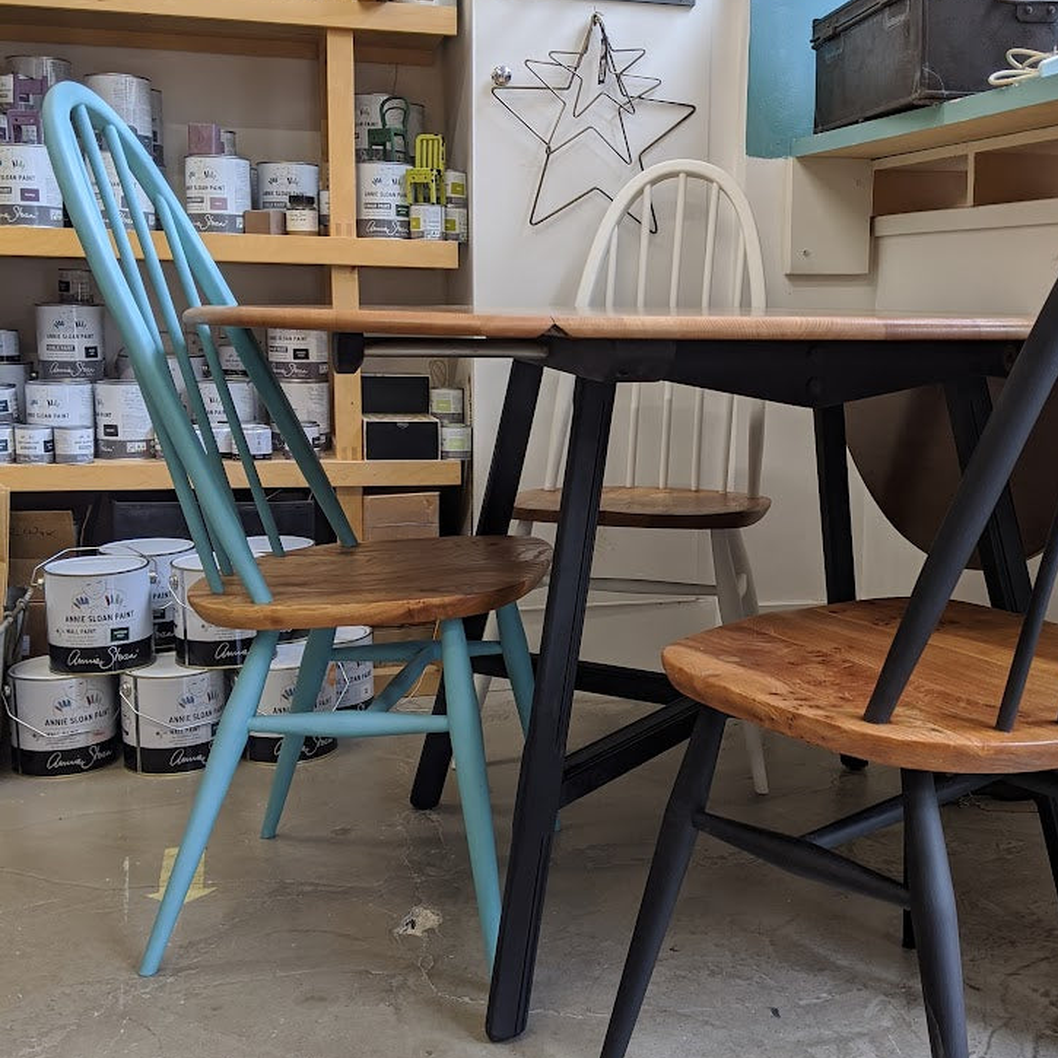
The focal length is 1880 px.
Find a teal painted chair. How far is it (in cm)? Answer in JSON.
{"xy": [283, 575], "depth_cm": 222.7}
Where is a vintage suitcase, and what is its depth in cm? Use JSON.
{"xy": [933, 32], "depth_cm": 264.3}
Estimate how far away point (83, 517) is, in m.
3.065
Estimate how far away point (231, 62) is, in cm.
320.4
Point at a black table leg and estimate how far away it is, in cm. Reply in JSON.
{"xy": [550, 709], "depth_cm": 195.6}
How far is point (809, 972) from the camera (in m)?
2.143
